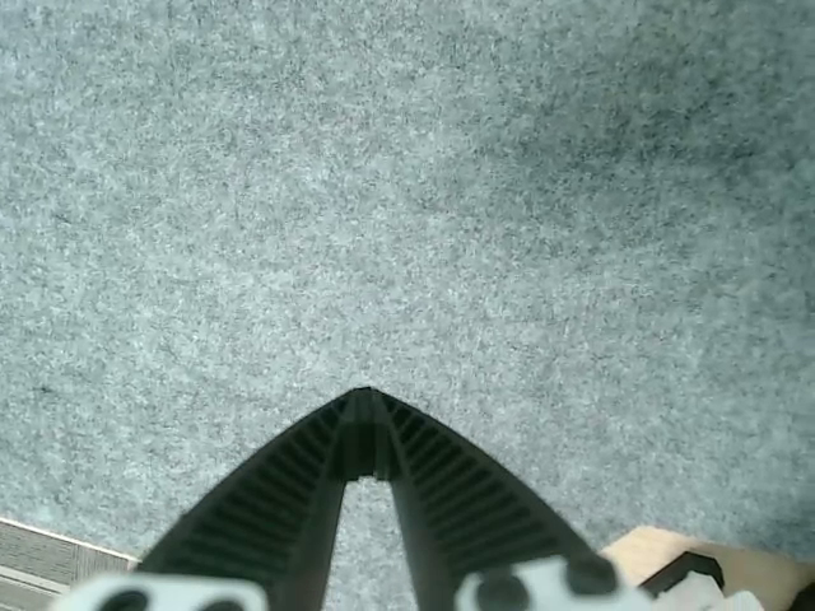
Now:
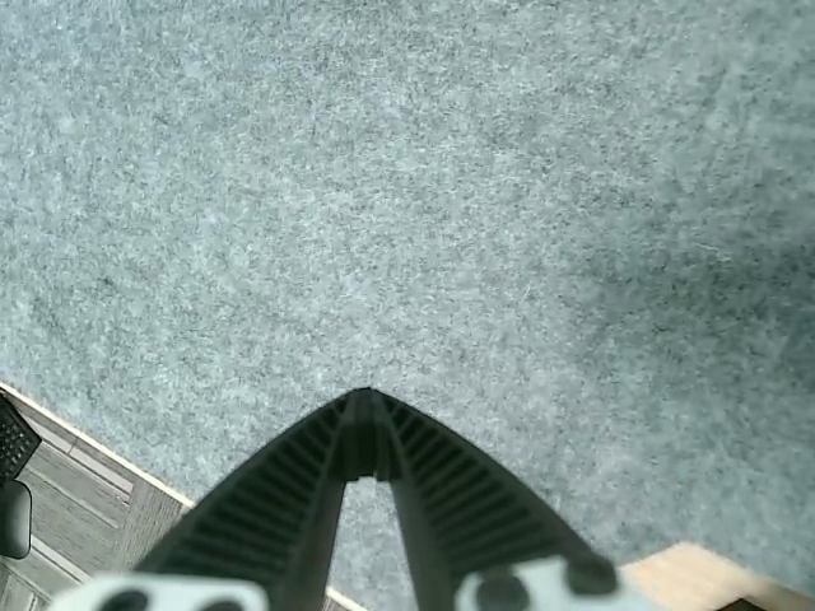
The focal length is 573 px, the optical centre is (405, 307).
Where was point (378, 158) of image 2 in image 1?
[311, 234]
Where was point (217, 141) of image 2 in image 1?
[132, 235]
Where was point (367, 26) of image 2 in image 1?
[271, 100]
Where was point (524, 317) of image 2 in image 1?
[479, 364]
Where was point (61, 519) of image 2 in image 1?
[12, 537]
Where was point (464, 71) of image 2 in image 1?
[382, 141]
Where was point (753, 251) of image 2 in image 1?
[668, 281]
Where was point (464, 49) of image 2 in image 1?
[378, 117]
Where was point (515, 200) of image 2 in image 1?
[453, 260]
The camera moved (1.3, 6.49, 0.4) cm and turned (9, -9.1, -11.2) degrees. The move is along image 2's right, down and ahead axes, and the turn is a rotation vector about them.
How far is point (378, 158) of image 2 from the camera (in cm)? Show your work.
In image 1: (311, 234)
Lens distortion: small
With the camera's turn undone = (311, 234) rotated by (-9, 9.1, 11.2) degrees = (410, 317)
Parallax in y = 317 - 158 = 159 px
Pixels from centre = 317 - 307 = 10 px
Depth = (focal length * move down - pixels from centre * move ahead) / parallax = (573 * 6.49 - 10 * 0.4) / 159 = (3718.77 - 4) / 159 = 3714.77 / 159 = 23.4 cm
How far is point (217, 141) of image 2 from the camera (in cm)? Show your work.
In image 1: (132, 235)
Lens distortion: small
With the camera's turn undone = (132, 235) rotated by (-9, 9.1, 11.2) degrees = (248, 287)
Parallax in y = 287 - 141 = 146 px
Pixels from centre = 287 - 307 = -20 px
Depth = (focal length * move down - pixels from centre * move ahead) / parallax = (573 * 6.49 - (-20) * 0.4) / 146 = (3718.77 - (-8)) / 146 = 3726.77 / 146 = 25.5 cm
